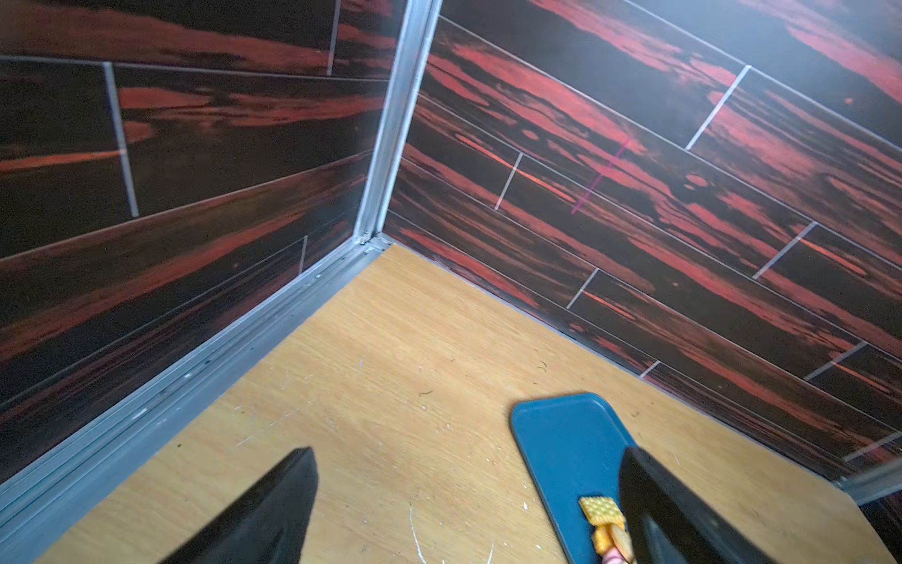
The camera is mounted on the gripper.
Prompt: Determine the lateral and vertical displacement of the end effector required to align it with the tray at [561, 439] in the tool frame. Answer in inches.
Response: Right by 5.8 inches, then down by 12.3 inches.

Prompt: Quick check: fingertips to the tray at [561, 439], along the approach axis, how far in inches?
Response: About 10.2 inches.

